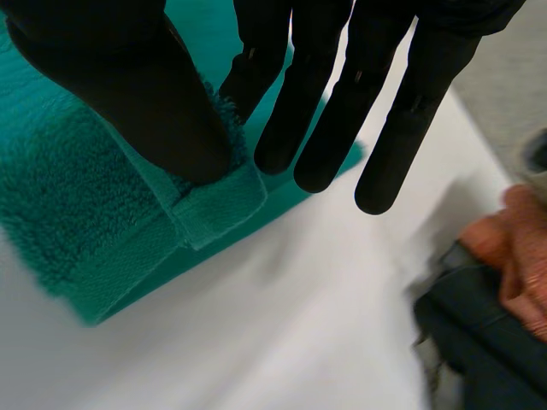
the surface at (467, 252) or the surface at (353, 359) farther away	surface at (467, 252)
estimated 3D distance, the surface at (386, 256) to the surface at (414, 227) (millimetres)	56
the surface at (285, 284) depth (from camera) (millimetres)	210
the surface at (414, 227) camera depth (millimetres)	307
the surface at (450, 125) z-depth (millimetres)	479
